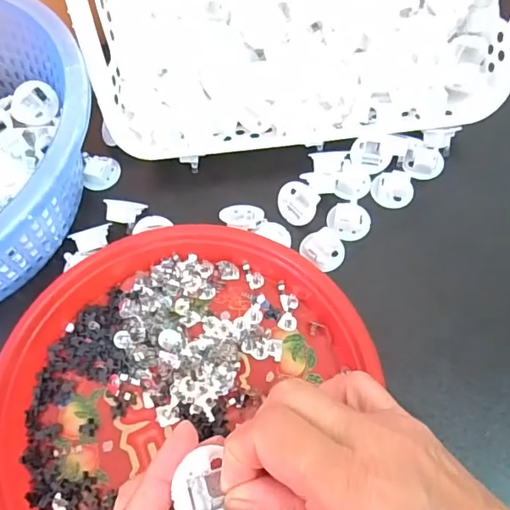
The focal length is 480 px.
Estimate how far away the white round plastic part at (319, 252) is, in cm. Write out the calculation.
Edge pixels: (306, 236), (341, 264)
True span ≈ 3.4 cm
Span in pixels = √((341 − 306)² + (264 − 236)²) = 45 px
Depth = focal length × true span / span in pixels = 480 × 3.4 / 45 = 36.3 cm
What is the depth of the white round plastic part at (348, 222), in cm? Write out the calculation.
Edge pixels: (326, 221), (371, 221)
True span ≈ 3.5 cm
Span in pixels = 371 − 326 = 45 px
Depth = focal length × true span / span in pixels = 480 × 3.5 / 45 = 37.3 cm
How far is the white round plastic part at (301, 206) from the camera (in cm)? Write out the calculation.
Edge pixels: (298, 181), (298, 226)
True span ≈ 3.5 cm
Span in pixels = 226 − 181 = 45 px
Depth = focal length × true span / span in pixels = 480 × 3.5 / 45 = 37.3 cm
